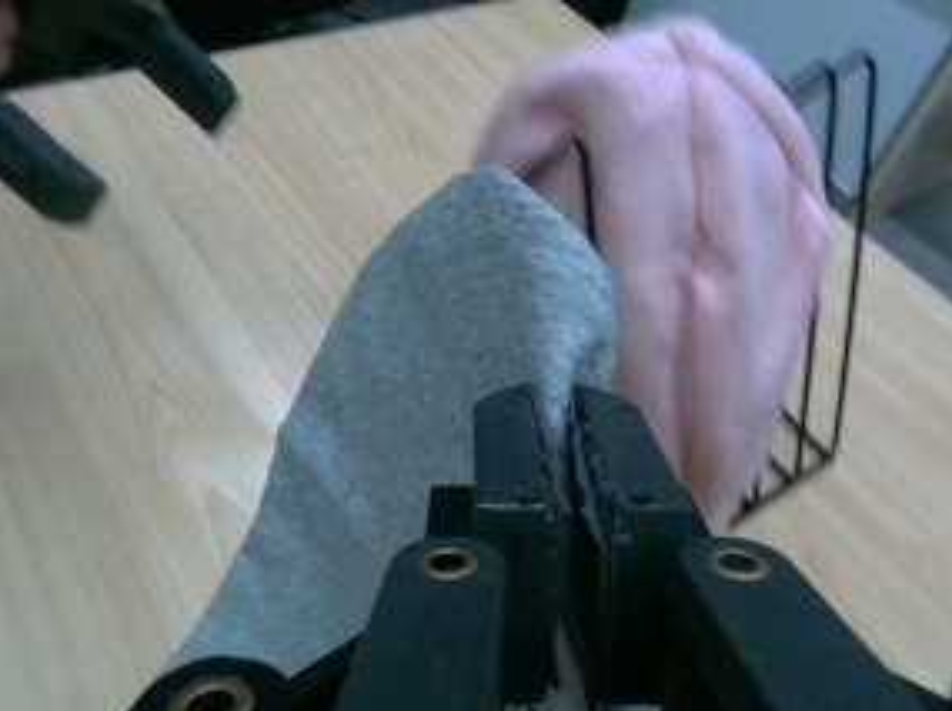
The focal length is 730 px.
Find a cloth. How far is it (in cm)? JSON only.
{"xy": [686, 121], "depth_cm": 22.4}
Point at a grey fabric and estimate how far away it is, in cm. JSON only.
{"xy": [479, 308], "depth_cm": 13.2}
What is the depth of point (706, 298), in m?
0.239
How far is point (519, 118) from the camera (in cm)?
24.2
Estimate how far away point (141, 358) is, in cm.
37.3
